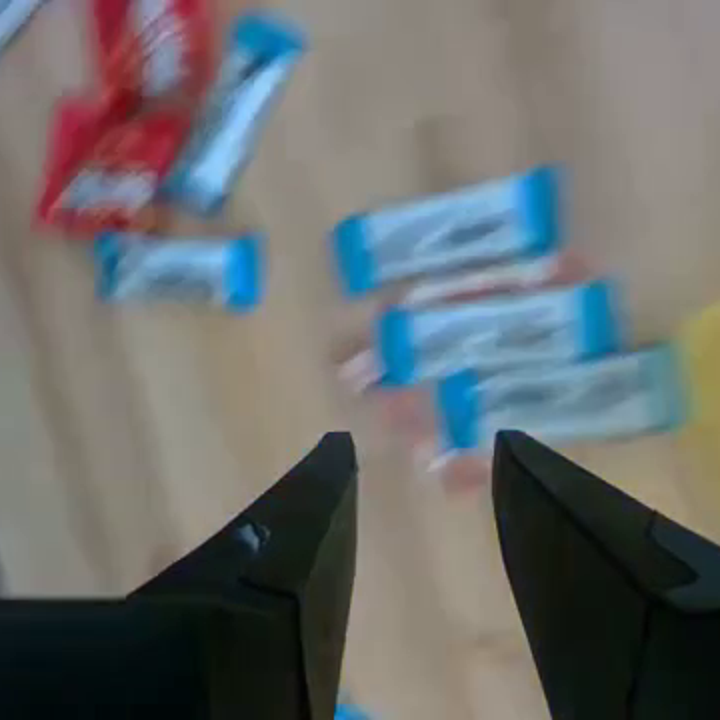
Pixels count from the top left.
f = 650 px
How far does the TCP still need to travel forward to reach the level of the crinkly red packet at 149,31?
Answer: about 10.6 inches
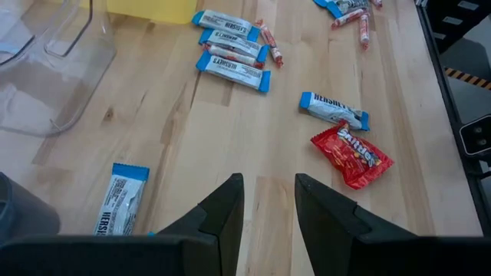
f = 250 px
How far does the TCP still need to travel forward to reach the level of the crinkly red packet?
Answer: about 6.5 inches
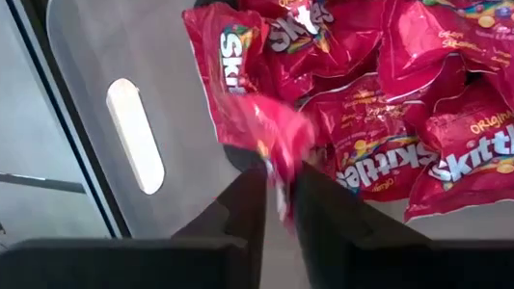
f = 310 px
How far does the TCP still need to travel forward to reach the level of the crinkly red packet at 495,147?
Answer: about 0.6 inches
